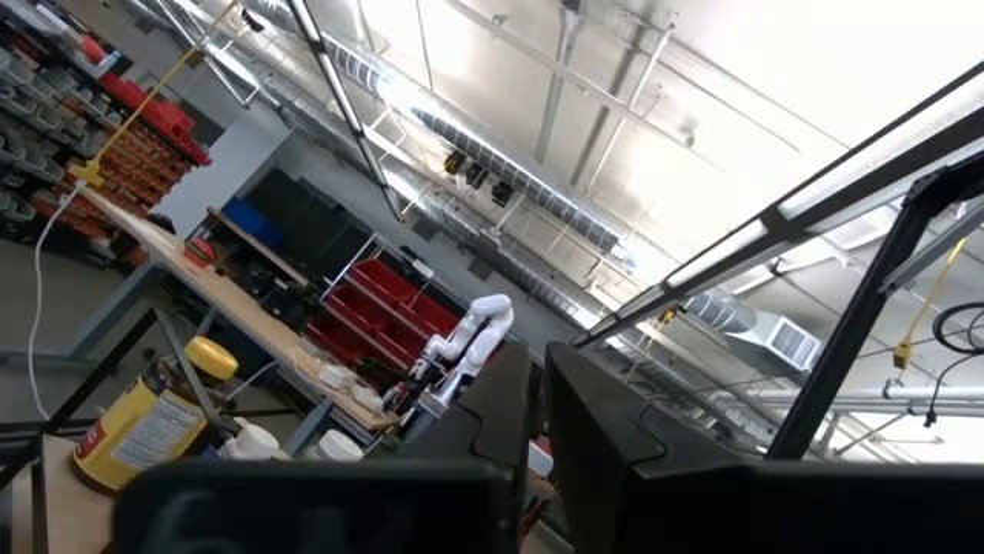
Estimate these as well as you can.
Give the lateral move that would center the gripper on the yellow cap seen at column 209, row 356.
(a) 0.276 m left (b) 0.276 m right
a
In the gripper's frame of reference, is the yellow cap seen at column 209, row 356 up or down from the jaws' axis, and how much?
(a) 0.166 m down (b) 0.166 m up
a
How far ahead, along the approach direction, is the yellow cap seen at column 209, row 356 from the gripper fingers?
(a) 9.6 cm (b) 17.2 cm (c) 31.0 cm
c
